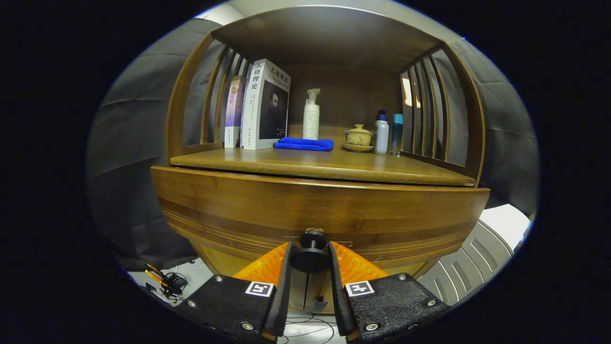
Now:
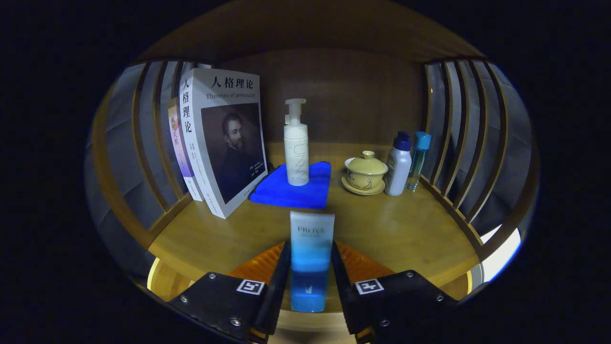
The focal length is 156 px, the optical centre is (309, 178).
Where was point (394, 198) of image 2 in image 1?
[380, 155]
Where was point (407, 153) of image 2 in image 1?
[386, 122]
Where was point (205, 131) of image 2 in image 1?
[263, 92]
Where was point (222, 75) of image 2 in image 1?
[275, 68]
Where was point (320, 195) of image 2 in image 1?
[326, 143]
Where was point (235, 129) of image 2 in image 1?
[275, 100]
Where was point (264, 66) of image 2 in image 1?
[294, 73]
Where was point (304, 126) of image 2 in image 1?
[318, 106]
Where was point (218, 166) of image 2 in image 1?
[263, 114]
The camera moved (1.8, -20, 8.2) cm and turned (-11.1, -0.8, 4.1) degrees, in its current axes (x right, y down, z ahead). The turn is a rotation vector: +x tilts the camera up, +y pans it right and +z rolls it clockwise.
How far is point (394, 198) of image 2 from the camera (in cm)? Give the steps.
In image 1: (380, 155)
Lens distortion: too large to triangulate
Estimated depth ≈ 27.2 cm
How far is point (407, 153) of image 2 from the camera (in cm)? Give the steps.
In image 1: (386, 122)
Lens distortion: too large to triangulate
Estimated depth ≈ 23.2 cm
